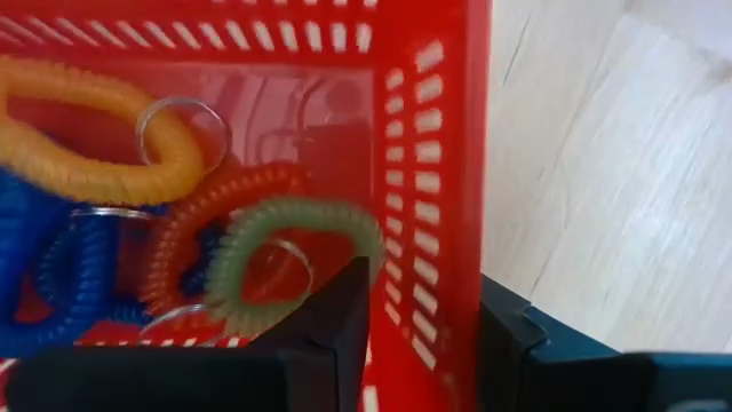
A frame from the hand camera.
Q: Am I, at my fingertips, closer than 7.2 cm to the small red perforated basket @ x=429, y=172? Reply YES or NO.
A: YES.
